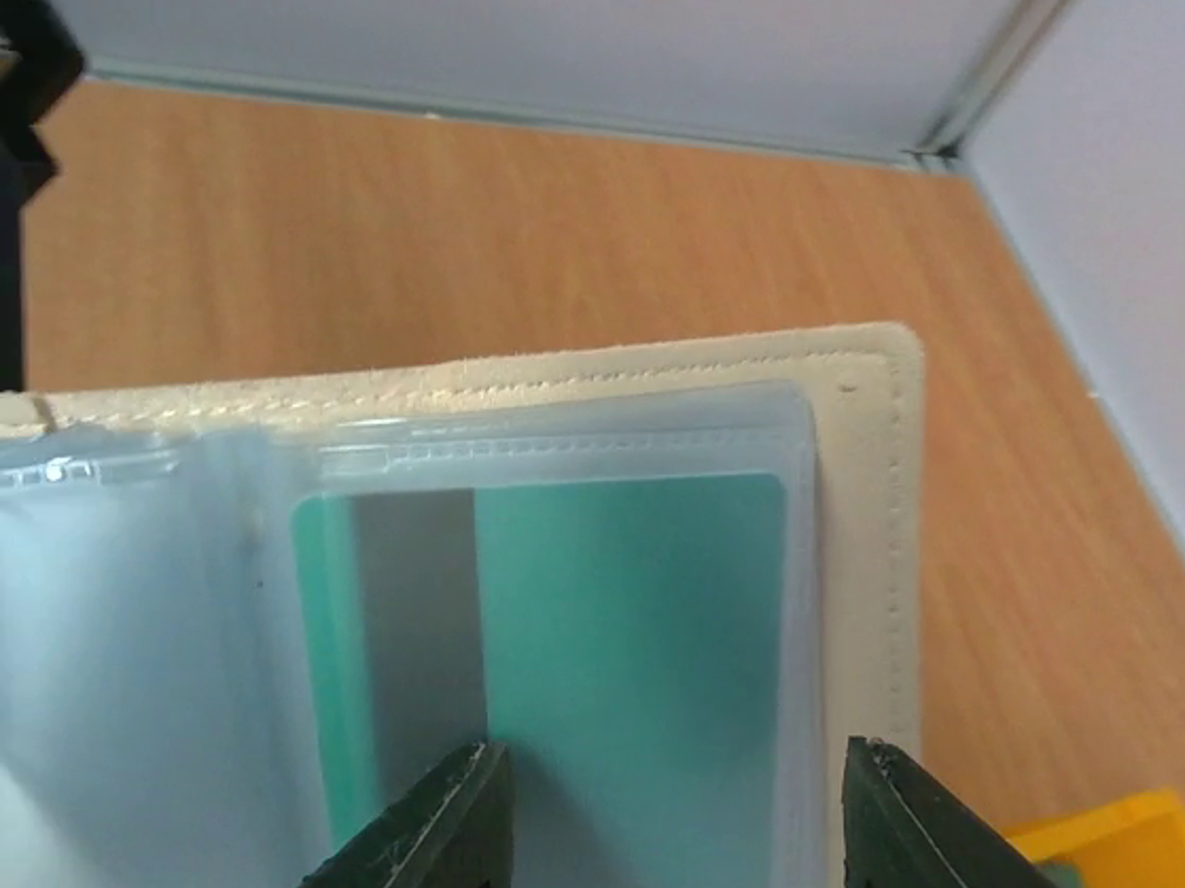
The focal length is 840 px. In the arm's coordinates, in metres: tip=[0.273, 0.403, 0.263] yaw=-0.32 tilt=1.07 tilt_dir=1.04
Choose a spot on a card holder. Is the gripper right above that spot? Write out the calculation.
Card holder: pixel (299, 615)
Going straight down, the gripper lands at: (677, 789)
Error right in the picture ≈ -0.044 m
Error up in the picture ≈ 0.016 m
Picture right, in the arm's axes = (cos(yaw), sin(yaw)) = (cos(-0.32), sin(-0.32)) = (0.949, -0.315)
Picture up, in the arm's axes = (-sin(yaw), cos(yaw)) = (0.315, 0.949)
Move = error right * picture right + error up * picture up = -0.044 * (0.949, -0.315) + 0.016 * (0.315, 0.949) = (-0.037, 0.029) m
Target = tip + move = (0.273, 0.403) + (-0.037, 0.029) = (0.236, 0.432) m
Length of the move = sqrt((-0.037)^2 + 0.029^2) = 0.047 m
Lined up (within 0.02 m)? 0.047 >= 0.02, so no
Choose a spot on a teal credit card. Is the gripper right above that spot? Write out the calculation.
Teal credit card: pixel (590, 626)
Going straight down, the gripper lands at: (677, 789)
Error right in the picture ≈ -0.014 m
Error up in the picture ≈ 0.014 m
Picture right, in the arm's axes = (cos(yaw), sin(yaw)) = (cos(-0.32), sin(-0.32)) = (0.949, -0.315)
Picture up, in the arm's axes = (-sin(yaw), cos(yaw)) = (0.315, 0.949)
Move = error right * picture right + error up * picture up = -0.014 * (0.949, -0.315) + 0.014 * (0.315, 0.949) = (-0.009, 0.018) m
Target = tip + move = (0.273, 0.403) + (-0.009, 0.018) = (0.264, 0.421) m
Length of the move = sqrt((-0.009)^2 + 0.018^2) = 0.02012 m
Lined up (within 0.02 m)? 0.02012 >= 0.02, so no
